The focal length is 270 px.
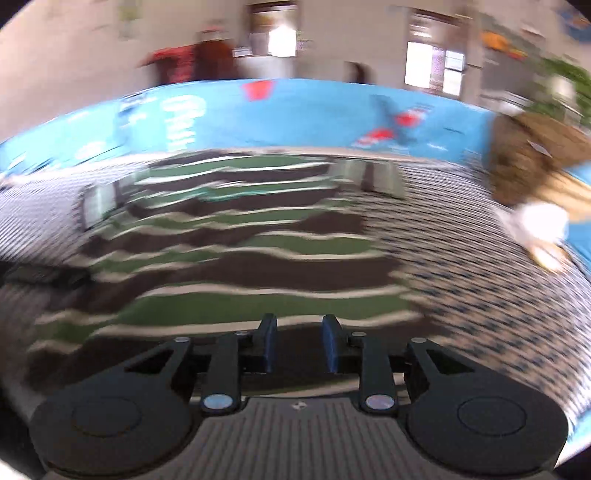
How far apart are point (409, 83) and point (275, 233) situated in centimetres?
419.5

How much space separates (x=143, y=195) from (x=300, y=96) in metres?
0.38

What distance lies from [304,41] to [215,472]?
15.053 feet

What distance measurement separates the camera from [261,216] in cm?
32.9

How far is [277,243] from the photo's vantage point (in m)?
0.27

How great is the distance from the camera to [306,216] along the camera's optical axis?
326mm

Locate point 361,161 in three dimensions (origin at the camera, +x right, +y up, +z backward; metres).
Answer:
(0.118, 0.179, -0.484)

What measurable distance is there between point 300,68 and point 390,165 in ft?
6.91

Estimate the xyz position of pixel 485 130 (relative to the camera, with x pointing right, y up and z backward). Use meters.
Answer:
(0.453, 0.306, -0.498)

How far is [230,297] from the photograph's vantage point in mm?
207

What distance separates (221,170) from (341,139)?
10.83 inches

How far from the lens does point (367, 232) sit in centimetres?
29.9

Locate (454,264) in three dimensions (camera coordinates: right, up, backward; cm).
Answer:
(16.2, -0.8, -25.3)

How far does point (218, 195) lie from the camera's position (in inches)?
14.63

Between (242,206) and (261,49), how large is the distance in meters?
4.47

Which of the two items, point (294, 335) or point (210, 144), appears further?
point (210, 144)

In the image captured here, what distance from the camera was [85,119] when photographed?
513 mm

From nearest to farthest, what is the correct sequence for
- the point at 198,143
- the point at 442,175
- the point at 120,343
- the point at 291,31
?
1. the point at 120,343
2. the point at 442,175
3. the point at 198,143
4. the point at 291,31

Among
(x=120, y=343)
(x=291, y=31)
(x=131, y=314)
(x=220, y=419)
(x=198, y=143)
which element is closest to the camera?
(x=220, y=419)

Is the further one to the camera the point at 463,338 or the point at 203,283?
the point at 203,283

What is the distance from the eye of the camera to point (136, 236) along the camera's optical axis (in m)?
0.29

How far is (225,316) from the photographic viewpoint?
190 millimetres

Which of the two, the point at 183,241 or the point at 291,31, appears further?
the point at 291,31
